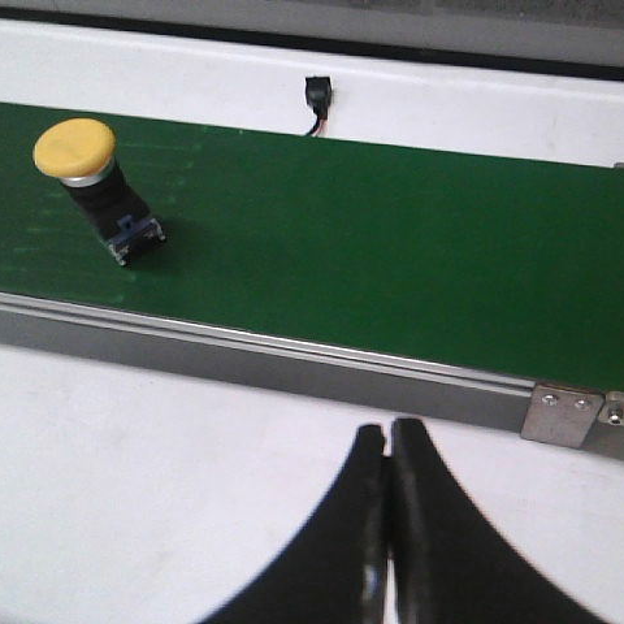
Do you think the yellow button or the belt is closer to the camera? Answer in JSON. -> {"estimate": "yellow button"}
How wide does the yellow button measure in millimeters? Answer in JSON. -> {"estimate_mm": 37}
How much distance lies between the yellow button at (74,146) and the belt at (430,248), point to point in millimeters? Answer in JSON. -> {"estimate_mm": 186}
